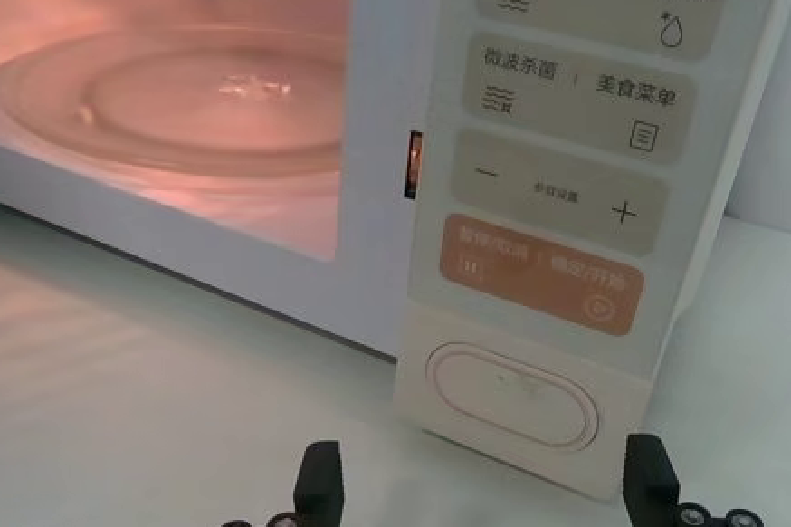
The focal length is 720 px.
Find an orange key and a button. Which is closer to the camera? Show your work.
Orange key: pixel (538, 281), depth ≈ 20.5 cm
Button: pixel (513, 401), depth ≈ 22.8 cm
Compare the depths: 20.5 < 22.8
Closer: orange key
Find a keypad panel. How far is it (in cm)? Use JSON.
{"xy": [596, 127], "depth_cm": 18.0}
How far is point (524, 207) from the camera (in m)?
0.20
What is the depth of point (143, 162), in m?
0.33
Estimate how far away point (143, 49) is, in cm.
49.5
